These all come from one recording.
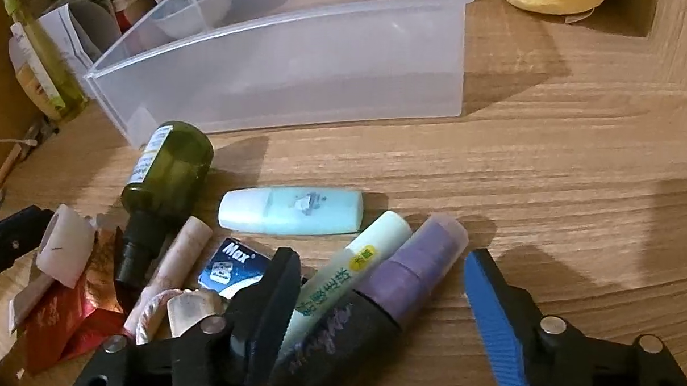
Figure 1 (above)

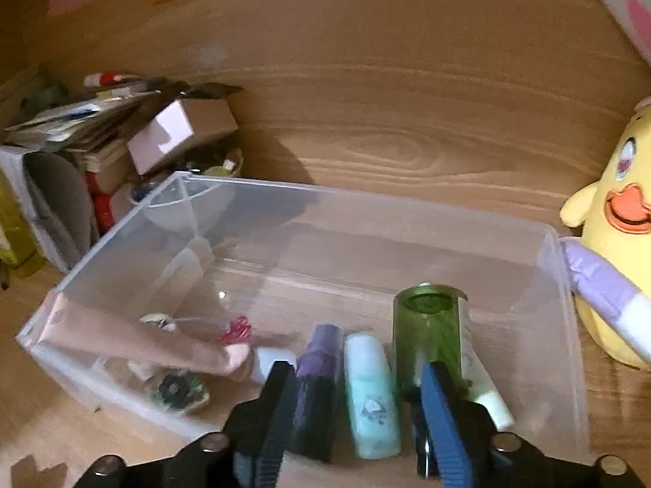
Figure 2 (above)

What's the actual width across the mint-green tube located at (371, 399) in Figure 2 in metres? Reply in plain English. I'd say 0.02 meters.
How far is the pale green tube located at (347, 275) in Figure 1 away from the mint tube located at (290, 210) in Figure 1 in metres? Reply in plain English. Just about 0.05 meters.
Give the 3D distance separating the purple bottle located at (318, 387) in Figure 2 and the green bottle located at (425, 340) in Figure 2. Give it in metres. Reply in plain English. About 0.06 meters, straight-line.
